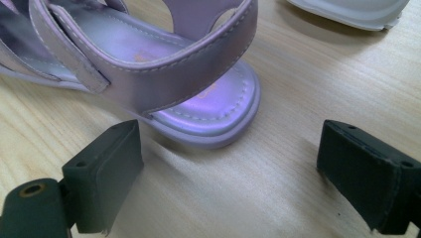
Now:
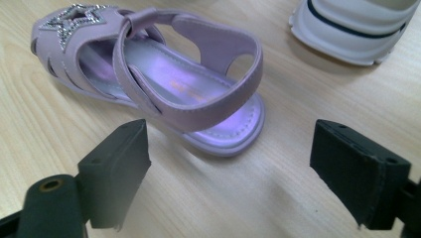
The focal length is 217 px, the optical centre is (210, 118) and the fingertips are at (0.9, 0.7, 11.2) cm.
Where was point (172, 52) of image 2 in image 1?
[137, 21]
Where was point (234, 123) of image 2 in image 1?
[221, 102]
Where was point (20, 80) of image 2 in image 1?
out of view
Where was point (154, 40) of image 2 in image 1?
[114, 9]
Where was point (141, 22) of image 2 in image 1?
out of view
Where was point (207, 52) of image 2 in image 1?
[180, 14]
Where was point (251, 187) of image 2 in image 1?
[249, 188]
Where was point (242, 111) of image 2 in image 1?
[230, 86]
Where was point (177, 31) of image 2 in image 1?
out of view
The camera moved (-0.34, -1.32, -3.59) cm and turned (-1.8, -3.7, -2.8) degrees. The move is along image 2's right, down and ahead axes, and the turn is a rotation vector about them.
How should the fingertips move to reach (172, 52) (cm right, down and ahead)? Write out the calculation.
In image 1: (137, 21)
Lens distortion: small
Without the rotation = (137, 21) rotated by (1.8, 3.7, 2.8) degrees = (156, 12)
Parallax in y = 12 - 52 = -40 px
Pixels from centre = 12 - 118 = -106 px
Depth = (focal length · move down - pixels from centre · move ahead) / parallax = (217 · (-1.32) - (-106) · (-3.59)) / (-40) = (-286.44 - 380.54) / (-40) = -666.98 / (-40) = 16.7 cm
Right of the camera = (x - centre x) · depth / focal length = (172 - 210) · 16.7 / 217 = -2.9 cm
Down from the camera = (y - centre y) · depth / focal length = (52 - 118) · 16.7 / 217 = -5.1 cm
From the fingertips = (right, down, depth) - fingertips = (-2.9, -5.1, 16.7) - (0.9, 0.7, 11.2) = (-3.8, -5.8, 5.5) cm
Would the fingertips close on that exact spot? no
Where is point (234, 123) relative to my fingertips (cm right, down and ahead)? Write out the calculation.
In image 1: (221, 102)
Lens distortion: small
Without the rotation = (221, 102) rotated by (1.8, 3.7, 2.8) degrees = (236, 96)
Parallax in y = 96 - 123 = -27 px
Pixels from centre = 96 - 118 = -22 px
Depth = (focal length · move down - pixels from centre · move ahead) / parallax = (217 · (-1.32) - (-22) · (-3.59)) / (-27) = (-286.44 - 78.98) / (-27) = -365.42 / (-27) = 13.5 cm
Right of the camera = (x - centre x) · depth / focal length = (234 - 210) · 13.5 / 217 = 1.5 cm
Down from the camera = (y - centre y) · depth / focal length = (123 - 118) · 13.5 / 217 = 0.3 cm
From the fingertips = (right, down, depth) - fingertips = (1.5, 0.3, 13.5) - (0.9, 0.7, 11.2) = (0.6, -0.4, 2.3) cm
Would the fingertips close on that exact spot? no
